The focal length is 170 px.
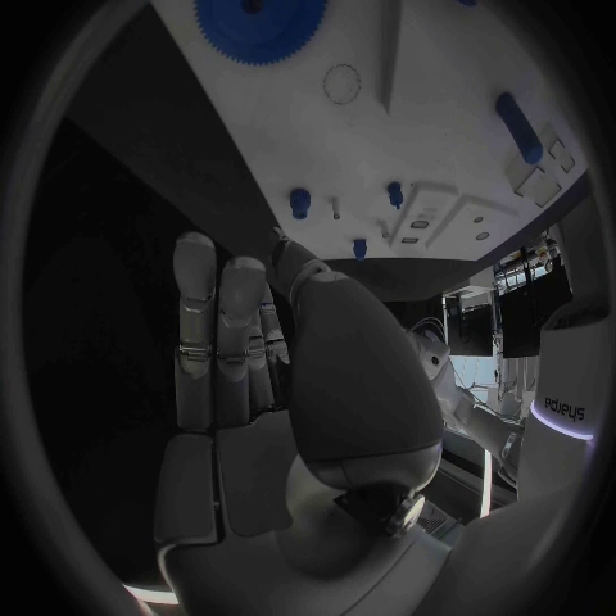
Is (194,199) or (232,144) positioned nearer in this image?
(232,144)

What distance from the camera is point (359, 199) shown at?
0.554 feet

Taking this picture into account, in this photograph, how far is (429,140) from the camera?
0.09 meters

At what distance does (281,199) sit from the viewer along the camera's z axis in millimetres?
173

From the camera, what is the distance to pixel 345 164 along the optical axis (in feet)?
0.43

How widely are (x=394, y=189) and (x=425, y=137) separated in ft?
0.18

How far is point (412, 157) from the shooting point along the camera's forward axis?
10.9 centimetres

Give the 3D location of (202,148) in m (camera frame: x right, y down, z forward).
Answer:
(-0.088, -0.111, 0.110)

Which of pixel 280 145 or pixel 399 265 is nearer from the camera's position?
pixel 280 145

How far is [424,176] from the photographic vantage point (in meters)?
0.12

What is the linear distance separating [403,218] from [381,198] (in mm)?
40

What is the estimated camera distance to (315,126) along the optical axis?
99mm

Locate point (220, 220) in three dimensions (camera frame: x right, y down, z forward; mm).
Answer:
(-113, -95, 206)

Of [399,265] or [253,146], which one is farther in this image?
[399,265]

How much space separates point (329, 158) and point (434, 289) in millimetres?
533

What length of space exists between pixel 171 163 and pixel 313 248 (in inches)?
8.52

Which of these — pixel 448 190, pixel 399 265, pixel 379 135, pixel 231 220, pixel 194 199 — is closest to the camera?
pixel 379 135

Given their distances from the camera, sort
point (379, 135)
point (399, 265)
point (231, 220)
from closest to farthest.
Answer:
point (379, 135) < point (231, 220) < point (399, 265)

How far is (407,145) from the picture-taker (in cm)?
10.1

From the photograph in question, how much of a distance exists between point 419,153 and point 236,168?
0.16 metres

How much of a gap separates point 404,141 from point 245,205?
0.567 ft

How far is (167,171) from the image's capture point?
0.395 ft

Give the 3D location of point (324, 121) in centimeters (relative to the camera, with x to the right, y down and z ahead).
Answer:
(1.4, -10.6, 9.5)
